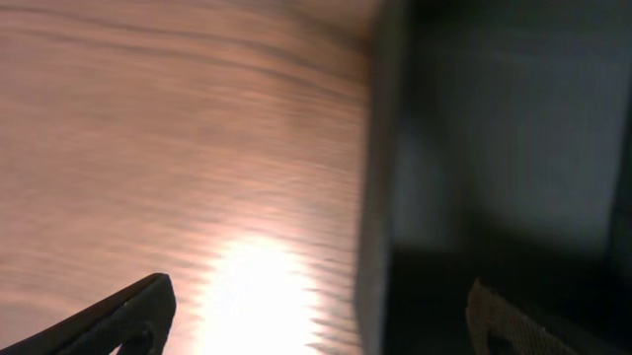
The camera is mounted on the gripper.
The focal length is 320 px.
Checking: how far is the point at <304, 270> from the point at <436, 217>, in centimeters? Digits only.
10.1
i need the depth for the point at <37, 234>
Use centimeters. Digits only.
22.3
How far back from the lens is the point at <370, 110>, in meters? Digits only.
0.217
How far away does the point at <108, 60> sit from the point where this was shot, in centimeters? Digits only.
21.1
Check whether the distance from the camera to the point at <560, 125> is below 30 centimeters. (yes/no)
Yes.
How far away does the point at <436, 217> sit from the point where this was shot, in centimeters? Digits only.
22.6
